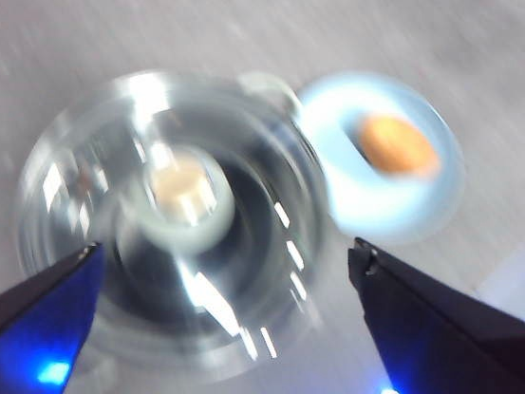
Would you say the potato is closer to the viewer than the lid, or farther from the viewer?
farther

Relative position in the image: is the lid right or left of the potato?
left

